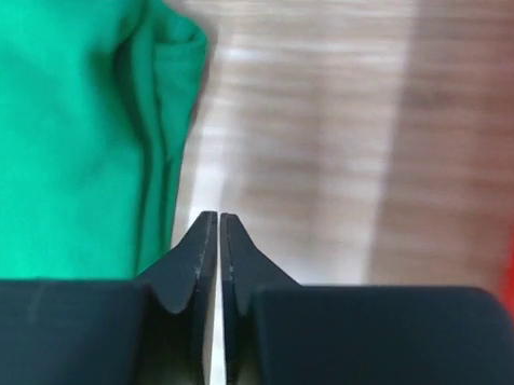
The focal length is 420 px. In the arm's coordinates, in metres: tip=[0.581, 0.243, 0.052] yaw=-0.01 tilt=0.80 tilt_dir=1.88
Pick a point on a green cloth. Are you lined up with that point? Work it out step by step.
Green cloth: pixel (34, 105)
Where the gripper would land, going straight down: (231, 211)
Offset right in the image ≈ -0.067 m
Offset up in the image ≈ 0.041 m
Image right, in the arm's axes = (cos(yaw), sin(yaw)) = (cos(-0.01), sin(-0.01)) = (1.000, -0.010)
Image up, in the arm's axes = (-sin(yaw), cos(yaw)) = (0.010, 1.000)
Move = offset right × image right + offset up × image up = -0.067 × (1.000, -0.010) + 0.041 × (0.010, 1.000) = (-0.067, 0.042) m
New position = tip + move = (0.581, 0.243) + (-0.067, 0.042) = (0.514, 0.285) m
Length of the move = √((-0.067)² + 0.042²) = 0.079 m
Lined up (within 0.02 m)? 0.079 ≥ 0.02, so no
